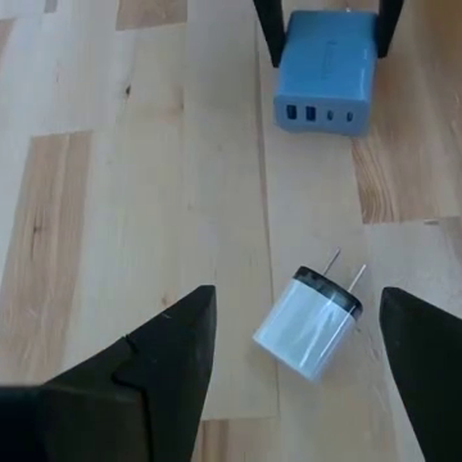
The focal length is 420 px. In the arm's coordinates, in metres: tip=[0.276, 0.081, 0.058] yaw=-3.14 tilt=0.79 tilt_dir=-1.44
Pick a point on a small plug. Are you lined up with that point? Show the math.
Small plug: pixel (308, 327)
Spot straight below the gripper: (304, 334)
Offset right in the picture ≈ 0.002 m
Offset up in the picture ≈ 0.002 m
Picture right, in the arm's axes = (cos(yaw), sin(yaw)) = (cos(-3.14), sin(-3.14)) = (-1.000, -0.002)
Picture up, in the arm's axes = (-sin(yaw), cos(yaw)) = (0.002, -1.000)
Move = offset right * picture right + offset up * picture up = 0.002 * (-1.000, -0.002) + 0.002 * (0.002, -1.000) = (-0.002, -0.002) m
New position = tip + move = (0.276, 0.081) + (-0.002, -0.002) = (0.274, 0.079) m
Length of the move = sqrt((-0.002)^2 + (-0.002)^2) = 0.003 m
Lined up (within 0.02 m)? 0.003 < 0.02, so yes
